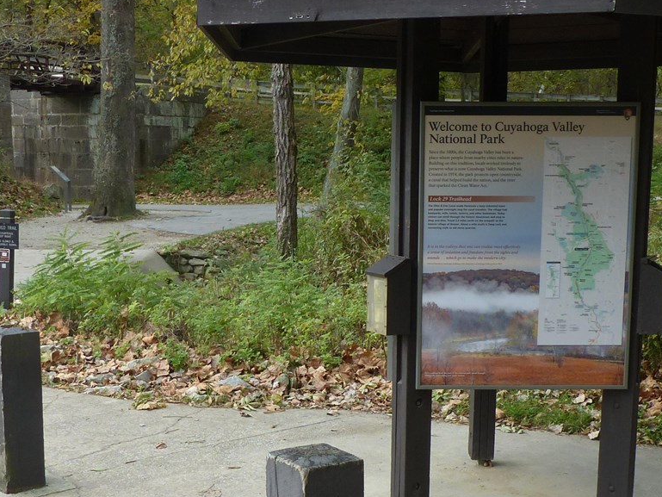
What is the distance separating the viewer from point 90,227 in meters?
22.3

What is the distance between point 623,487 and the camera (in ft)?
16.2

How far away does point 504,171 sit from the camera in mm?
4778

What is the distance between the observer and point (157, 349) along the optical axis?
887cm

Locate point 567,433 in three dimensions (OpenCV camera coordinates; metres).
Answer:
(1.66, 1.30, 6.67)

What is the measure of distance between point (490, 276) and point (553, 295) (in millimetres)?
335

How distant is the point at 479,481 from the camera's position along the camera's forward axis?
218 inches

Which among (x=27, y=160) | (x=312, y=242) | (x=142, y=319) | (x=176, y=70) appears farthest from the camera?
(x=27, y=160)

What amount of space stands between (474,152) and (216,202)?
90.4 ft

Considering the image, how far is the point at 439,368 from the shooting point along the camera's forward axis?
485cm

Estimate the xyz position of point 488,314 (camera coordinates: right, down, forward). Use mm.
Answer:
(803, 339, 4850)

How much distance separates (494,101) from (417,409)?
1660 millimetres

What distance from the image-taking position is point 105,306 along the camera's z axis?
9752mm

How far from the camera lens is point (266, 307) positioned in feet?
30.5

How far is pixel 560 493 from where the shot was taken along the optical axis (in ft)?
17.7

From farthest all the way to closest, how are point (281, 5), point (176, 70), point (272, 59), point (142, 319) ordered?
point (176, 70) > point (142, 319) > point (272, 59) > point (281, 5)

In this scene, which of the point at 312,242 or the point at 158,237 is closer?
the point at 312,242

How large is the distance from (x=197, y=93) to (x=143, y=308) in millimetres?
31146

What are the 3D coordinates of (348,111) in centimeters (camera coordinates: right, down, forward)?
(37, -294, 2055)

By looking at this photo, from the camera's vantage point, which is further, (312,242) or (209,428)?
(312,242)

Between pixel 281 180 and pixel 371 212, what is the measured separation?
10.0 feet

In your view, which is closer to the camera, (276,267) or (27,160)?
(276,267)

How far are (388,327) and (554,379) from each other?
2.97 ft
